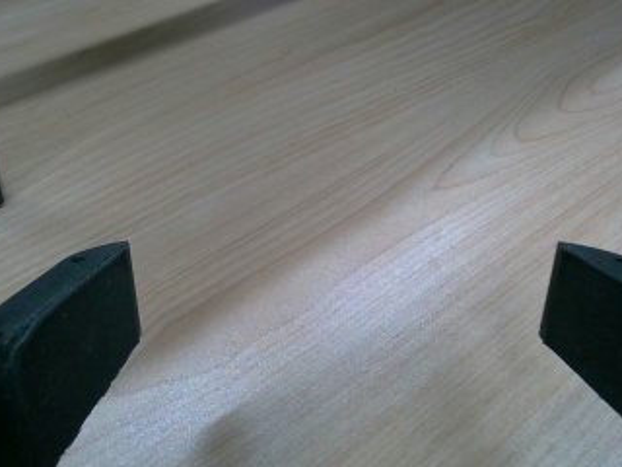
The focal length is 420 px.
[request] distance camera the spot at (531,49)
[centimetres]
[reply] 22.0
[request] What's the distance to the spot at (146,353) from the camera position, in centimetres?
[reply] 12.5
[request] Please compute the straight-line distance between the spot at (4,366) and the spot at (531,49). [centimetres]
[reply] 25.2
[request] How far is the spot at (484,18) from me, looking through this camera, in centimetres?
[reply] 24.5
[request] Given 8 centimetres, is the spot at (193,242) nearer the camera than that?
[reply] no
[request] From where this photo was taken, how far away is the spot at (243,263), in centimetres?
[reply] 14.5
